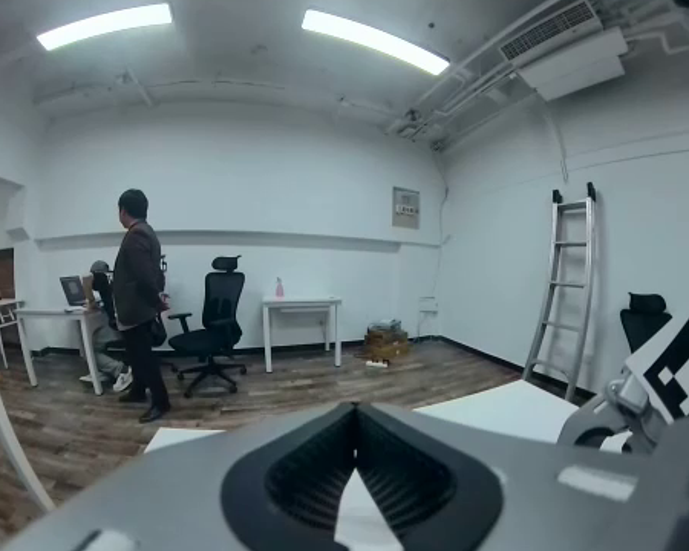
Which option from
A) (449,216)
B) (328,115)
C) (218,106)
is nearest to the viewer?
(218,106)

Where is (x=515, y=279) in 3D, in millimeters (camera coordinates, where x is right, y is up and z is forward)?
(1651, -13, 1930)

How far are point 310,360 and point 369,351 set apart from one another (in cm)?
65.5

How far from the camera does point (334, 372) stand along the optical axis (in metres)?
2.00

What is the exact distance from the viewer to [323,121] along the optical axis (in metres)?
2.34

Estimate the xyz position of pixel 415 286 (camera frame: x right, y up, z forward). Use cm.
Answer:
(90.0, -14.0, 283.4)

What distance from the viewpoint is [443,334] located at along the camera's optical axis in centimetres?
280.4

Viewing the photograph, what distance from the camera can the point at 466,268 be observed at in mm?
2509

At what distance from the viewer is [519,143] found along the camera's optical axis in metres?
1.82

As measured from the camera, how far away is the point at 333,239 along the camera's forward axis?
250.3 cm

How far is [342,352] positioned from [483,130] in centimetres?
302.7

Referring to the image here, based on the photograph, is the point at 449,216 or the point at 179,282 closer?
the point at 179,282

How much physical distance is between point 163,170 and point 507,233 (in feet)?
11.39

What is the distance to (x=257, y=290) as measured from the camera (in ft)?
7.56

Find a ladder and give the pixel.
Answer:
(561,288)

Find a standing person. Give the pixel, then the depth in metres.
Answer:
(140, 294), 1.083 metres

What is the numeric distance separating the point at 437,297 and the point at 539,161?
1.96m

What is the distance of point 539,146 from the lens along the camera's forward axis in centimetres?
162.9

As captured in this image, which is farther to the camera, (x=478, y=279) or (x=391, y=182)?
(x=391, y=182)
